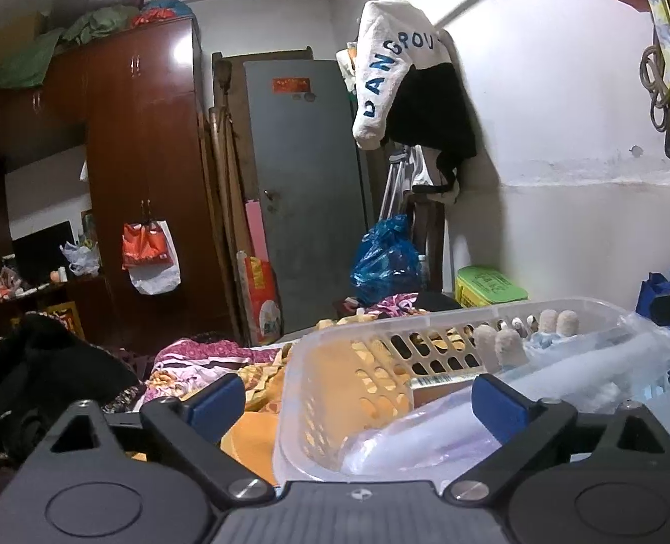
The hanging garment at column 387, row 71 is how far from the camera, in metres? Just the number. 1.095
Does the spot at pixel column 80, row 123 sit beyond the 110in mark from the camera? no
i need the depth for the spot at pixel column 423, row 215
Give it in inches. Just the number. 68.0
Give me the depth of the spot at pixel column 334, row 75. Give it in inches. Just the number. 100.8
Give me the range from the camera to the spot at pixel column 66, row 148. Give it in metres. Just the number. 2.223
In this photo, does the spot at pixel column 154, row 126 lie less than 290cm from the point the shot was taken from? yes
